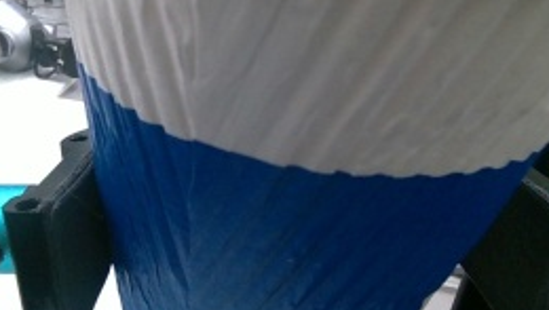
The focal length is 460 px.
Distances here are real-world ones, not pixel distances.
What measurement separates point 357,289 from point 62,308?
48 mm

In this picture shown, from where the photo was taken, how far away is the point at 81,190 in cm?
7.5

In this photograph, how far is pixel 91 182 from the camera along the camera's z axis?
0.255ft

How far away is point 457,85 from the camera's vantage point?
1.91 inches

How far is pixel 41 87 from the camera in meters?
1.778

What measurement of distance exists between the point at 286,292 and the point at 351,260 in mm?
11

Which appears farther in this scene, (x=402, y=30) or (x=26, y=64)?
(x=26, y=64)

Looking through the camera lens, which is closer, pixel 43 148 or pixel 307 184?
pixel 307 184

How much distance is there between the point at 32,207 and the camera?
0.226 feet

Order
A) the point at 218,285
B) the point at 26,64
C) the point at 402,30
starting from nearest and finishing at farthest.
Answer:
the point at 402,30, the point at 218,285, the point at 26,64

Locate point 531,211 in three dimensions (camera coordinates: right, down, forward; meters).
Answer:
(0.042, 0.009, 0.078)

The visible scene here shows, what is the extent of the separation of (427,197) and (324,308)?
0.024 metres

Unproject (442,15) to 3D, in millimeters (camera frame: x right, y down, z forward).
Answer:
(15, -13, 43)

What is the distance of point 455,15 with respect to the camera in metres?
0.043

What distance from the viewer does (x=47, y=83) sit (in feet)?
5.949

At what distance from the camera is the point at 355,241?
61 millimetres

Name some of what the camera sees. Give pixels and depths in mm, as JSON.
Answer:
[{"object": "cup", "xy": [298, 211], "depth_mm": 57}]

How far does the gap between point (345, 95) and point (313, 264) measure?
0.026 meters
